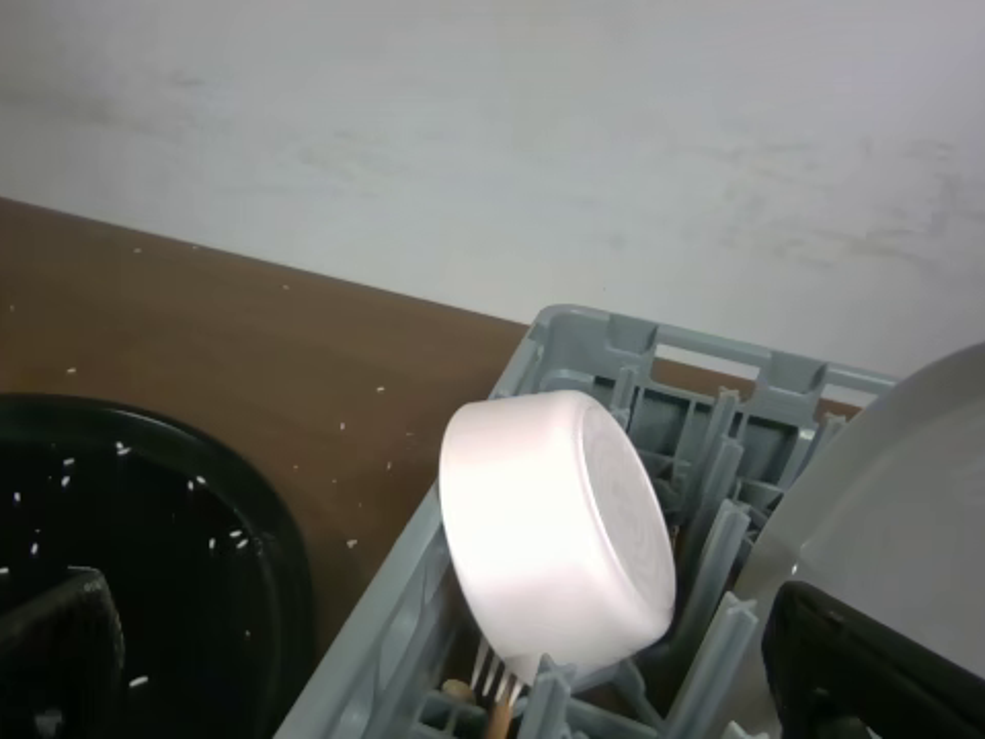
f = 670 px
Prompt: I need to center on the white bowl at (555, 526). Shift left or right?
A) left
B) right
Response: B)

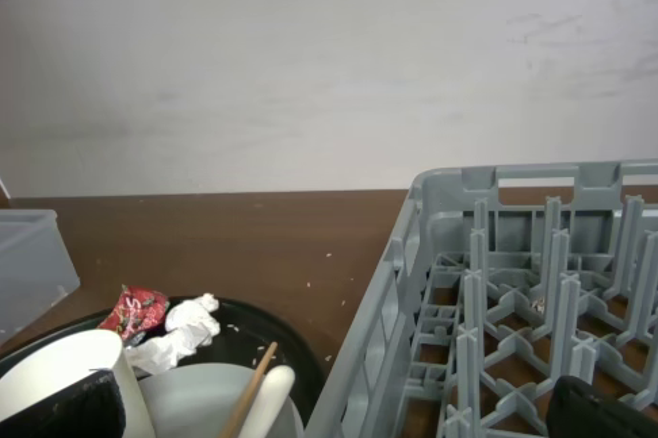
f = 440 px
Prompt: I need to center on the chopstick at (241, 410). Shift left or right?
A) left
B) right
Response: A)

